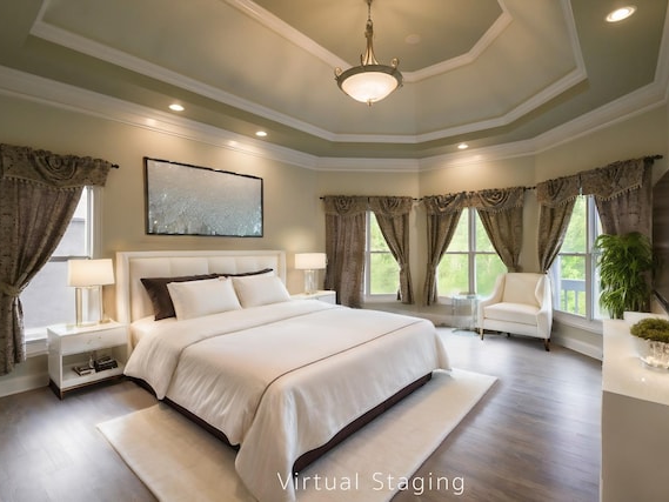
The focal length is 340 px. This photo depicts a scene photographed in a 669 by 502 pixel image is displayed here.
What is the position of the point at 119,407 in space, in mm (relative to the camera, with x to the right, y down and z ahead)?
(-1789, 1297, 2775)

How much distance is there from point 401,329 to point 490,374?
1268 millimetres

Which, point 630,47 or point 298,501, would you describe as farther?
point 630,47

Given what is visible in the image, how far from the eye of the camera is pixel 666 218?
2387 mm

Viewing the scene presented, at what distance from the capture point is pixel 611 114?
3789 millimetres

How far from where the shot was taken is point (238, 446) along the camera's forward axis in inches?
83.9

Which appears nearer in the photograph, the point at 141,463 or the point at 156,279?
the point at 141,463

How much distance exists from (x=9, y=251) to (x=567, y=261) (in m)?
6.16

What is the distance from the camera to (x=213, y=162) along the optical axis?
4320 millimetres

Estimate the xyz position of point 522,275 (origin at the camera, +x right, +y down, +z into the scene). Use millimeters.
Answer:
(2678, 351, 4887)

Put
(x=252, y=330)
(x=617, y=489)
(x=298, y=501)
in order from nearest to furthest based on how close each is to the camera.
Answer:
(x=617, y=489), (x=298, y=501), (x=252, y=330)

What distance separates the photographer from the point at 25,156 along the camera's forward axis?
2.90 meters

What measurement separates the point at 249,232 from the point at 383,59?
2.72 metres

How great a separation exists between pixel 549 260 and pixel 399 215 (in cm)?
228

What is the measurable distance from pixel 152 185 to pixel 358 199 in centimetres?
313

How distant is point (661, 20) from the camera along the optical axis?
7.80 ft

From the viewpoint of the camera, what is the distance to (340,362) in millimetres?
2306

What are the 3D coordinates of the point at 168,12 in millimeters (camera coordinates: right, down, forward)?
(-1402, -2015, 2829)

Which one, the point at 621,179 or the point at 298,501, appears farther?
the point at 621,179

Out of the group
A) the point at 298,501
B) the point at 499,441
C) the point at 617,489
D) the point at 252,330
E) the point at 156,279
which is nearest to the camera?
the point at 617,489

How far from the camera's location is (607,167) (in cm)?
377

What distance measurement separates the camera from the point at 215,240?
4.38 metres

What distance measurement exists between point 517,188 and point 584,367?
248 centimetres
